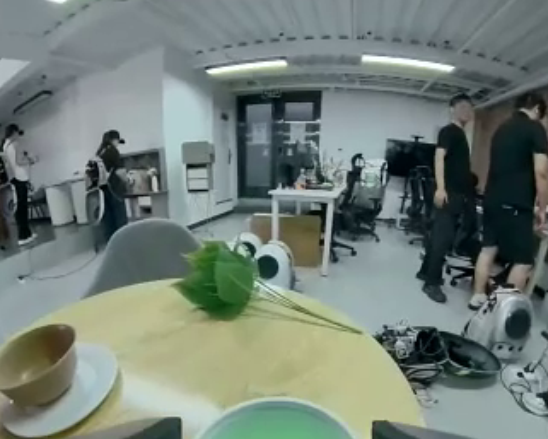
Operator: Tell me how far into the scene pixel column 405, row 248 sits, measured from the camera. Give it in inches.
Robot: 143.9 inches
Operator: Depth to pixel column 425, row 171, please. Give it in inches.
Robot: 156.0 inches
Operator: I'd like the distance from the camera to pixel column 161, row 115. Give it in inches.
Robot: 149.5 inches
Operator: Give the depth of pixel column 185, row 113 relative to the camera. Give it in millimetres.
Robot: 4355 millimetres
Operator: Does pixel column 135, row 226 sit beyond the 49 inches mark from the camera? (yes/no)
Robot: no
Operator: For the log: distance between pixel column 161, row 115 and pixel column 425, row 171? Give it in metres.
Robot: 4.149 metres
